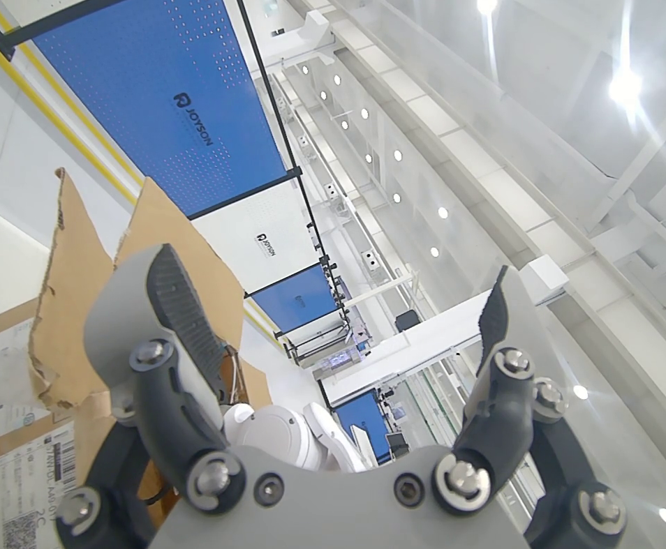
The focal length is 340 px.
Input: Estimate the real-world distance between the spot at [654, 164] and the high white ceiling at [586, 25]. I need it in m. A rough figure will do. Leave out the unit.
Output: 2.7
Input: Range to the spot at [542, 94], in m? A rough figure will do. Leave out the unit.
Output: 6.5
Input: Is the high white ceiling at [586, 25] in front of the spot at [647, 297], as seen from the camera? Yes or no?
Output: Yes.
Input: Now find how far the spot at [542, 94] is from the spot at [167, 24]. I need it in m. A rough figure will do. Leave out the unit.
Output: 7.5
Input: I want to know how far the spot at [167, 24] is from the camera. I need it in m. A rough figure will do. Leave out the unit.
Output: 1.6
